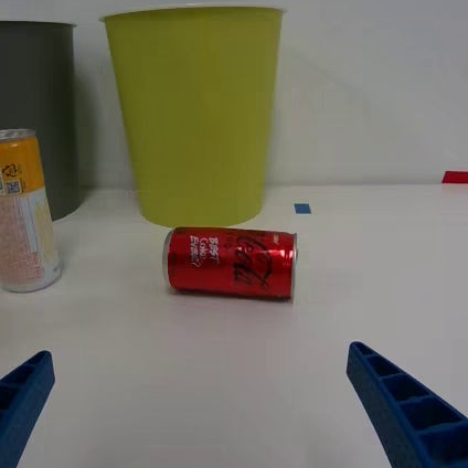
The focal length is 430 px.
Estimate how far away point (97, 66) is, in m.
0.609
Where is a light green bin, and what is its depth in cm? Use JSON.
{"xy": [197, 106], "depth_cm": 44.3}
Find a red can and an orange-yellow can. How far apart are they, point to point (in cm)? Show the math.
Red can: at (219, 261), depth ≈ 33.8 cm
Orange-yellow can: at (9, 174), depth ≈ 33.6 cm
Difference in the image plane ≈ 17.7 cm
Depth difference = 33.8 − 33.6 = 0.2 cm
Distance = √(difference in the image plane² + depth difference²) = √(17.7² + 0.2²) = 17.7 cm
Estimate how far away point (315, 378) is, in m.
0.268
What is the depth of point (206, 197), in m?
0.492
